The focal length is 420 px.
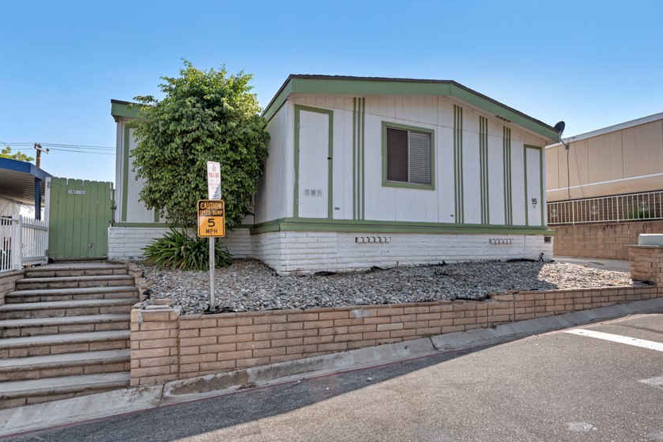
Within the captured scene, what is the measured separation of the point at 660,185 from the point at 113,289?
56.8 ft

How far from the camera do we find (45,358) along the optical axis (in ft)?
17.8

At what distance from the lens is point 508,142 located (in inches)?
432

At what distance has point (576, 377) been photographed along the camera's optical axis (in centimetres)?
449

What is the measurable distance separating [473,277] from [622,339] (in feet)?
9.35

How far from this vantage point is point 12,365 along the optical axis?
5192 mm

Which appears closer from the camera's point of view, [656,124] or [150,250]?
[150,250]

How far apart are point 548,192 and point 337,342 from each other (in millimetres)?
16880

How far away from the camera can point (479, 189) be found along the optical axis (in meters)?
10.4

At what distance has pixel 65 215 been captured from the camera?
31.4 ft

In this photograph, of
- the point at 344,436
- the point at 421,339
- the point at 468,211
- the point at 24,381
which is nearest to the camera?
the point at 344,436

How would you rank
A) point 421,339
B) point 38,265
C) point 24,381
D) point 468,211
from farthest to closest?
point 468,211, point 38,265, point 421,339, point 24,381

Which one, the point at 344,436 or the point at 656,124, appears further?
the point at 656,124

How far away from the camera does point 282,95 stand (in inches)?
345

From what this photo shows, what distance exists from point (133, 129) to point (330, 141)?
472 cm

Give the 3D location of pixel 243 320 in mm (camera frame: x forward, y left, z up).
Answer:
(5331, 1087, -1250)

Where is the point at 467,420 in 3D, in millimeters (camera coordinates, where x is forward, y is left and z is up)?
(3641, -1203, -1767)

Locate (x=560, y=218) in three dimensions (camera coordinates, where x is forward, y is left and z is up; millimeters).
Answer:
(16266, -9079, 112)

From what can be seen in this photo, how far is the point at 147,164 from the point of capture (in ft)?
28.4

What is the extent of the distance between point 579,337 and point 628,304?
2850 millimetres

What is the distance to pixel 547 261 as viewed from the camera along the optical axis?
11109 millimetres

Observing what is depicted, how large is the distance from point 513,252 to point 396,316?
238 inches
